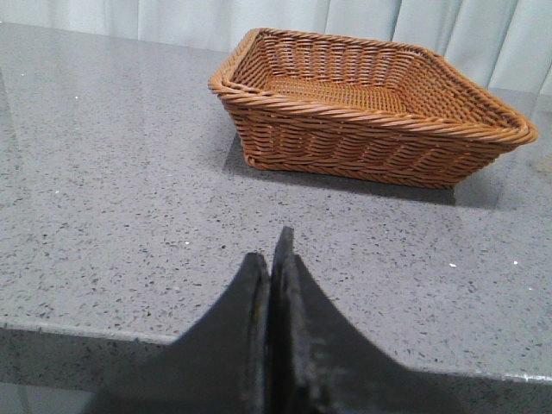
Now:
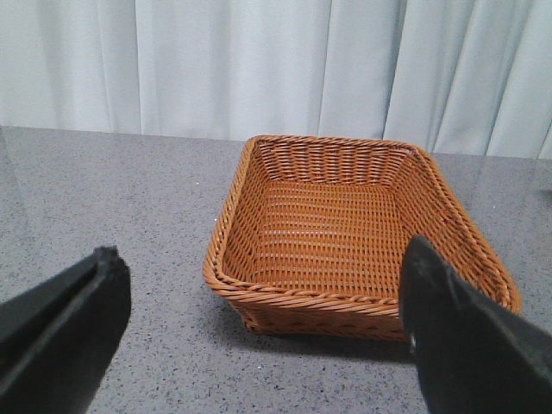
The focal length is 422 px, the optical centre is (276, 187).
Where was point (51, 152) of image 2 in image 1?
[43, 41]
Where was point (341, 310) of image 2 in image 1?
[355, 118]
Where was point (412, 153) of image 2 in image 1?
[421, 53]
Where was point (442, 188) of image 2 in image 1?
[453, 72]
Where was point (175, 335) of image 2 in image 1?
[174, 162]
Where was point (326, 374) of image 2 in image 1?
[331, 200]
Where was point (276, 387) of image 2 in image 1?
[280, 203]
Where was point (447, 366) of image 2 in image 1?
on the gripper
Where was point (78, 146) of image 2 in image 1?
[71, 40]
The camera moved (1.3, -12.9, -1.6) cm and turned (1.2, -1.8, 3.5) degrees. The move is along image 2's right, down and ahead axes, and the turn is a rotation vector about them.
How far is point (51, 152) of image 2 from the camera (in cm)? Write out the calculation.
Match in image 1: (43, 41)
Lens distortion: small
Corrected for the turn = (43, 41) rotated by (-1.2, 1.8, -3.5) degrees = (54, 67)
Parallax in y = 67 - 152 = -85 px
Pixels from centre = 67 - 187 = -120 px
Depth = (focal length * move down - pixels from centre * move ahead) / parallax = (422 * (-12.9) - (-120) * (-1.6)) / (-85) = (-5443.8 - 192) / (-85) = -5635.8 / (-85) = 66.3 cm
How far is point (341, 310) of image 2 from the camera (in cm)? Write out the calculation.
Match in image 1: (355, 118)
Lens distortion: small
Corrected for the turn = (355, 118) rotated by (-1.2, 1.8, -3.5) degrees = (364, 122)
Parallax in y = 122 - 310 = -188 px
Pixels from centre = 122 - 187 = -65 px
Depth = (focal length * move down - pixels from centre * move ahead) / parallax = (422 * (-12.9) - (-65) * (-1.6)) / (-188) = (-5443.8 - 104) / (-188) = -5547.8 / (-188) = 29.5 cm
